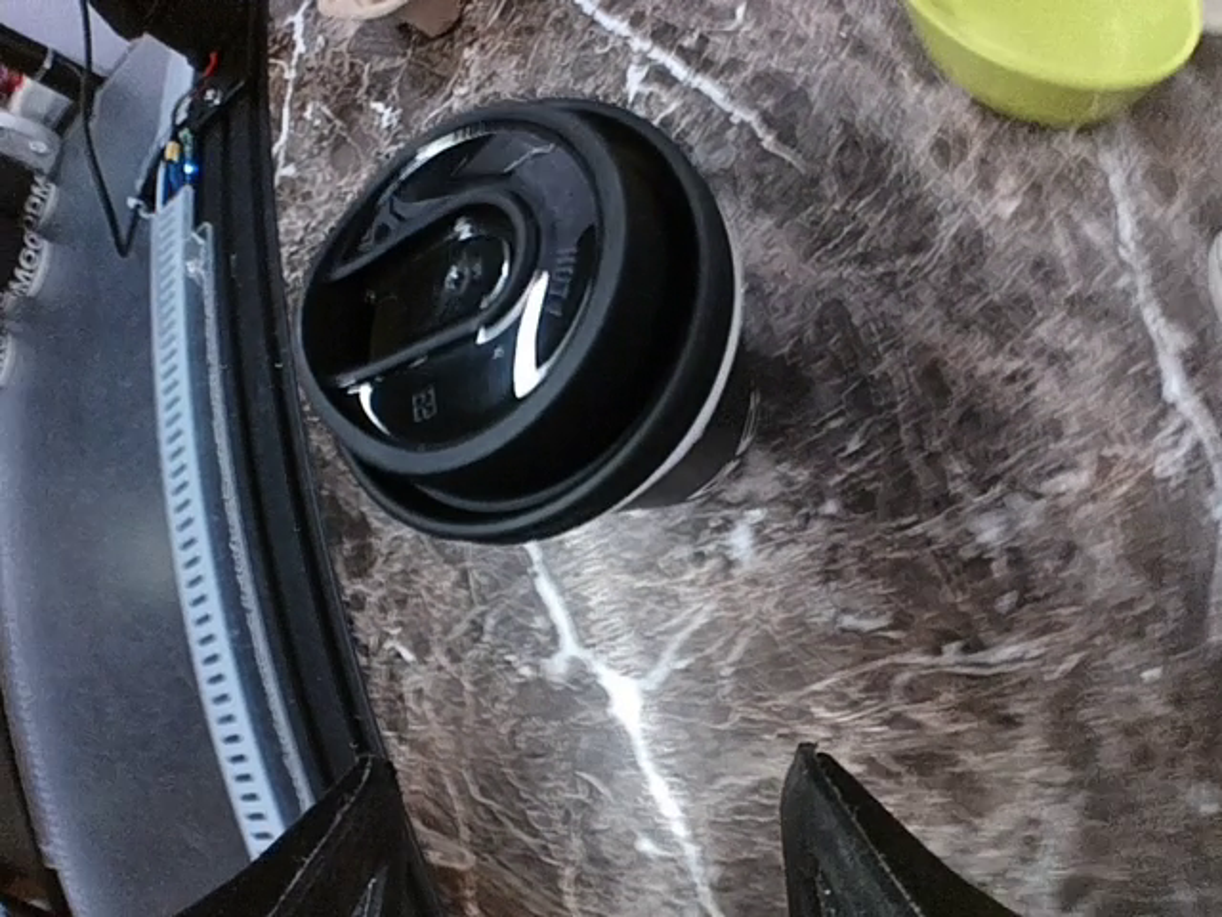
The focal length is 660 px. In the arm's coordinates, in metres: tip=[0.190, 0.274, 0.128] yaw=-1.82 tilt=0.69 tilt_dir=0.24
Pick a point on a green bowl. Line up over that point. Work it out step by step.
Green bowl: pixel (1051, 46)
Where the gripper would land: (731, 669)
Offset right in the image: about 0.144 m
Offset up in the image: about 0.213 m
Image right, in the arm's axes = (cos(yaw), sin(yaw)) = (cos(-1.82), sin(-1.82)) = (-0.247, -0.969)
Image up, in the arm's axes = (-sin(yaw), cos(yaw)) = (0.969, -0.247)
Move = offset right * image right + offset up * image up = 0.144 * (-0.247, -0.969) + 0.213 * (0.969, -0.247) = (0.171, -0.192) m
Goal = tip + move = (0.190, 0.274) + (0.171, -0.192) = (0.361, 0.082) m
Distance to move = sqrt(0.171^2 + (-0.192)^2) = 0.257 m
Lined up already (within 0.02 m)? 0.257 >= 0.02, so no
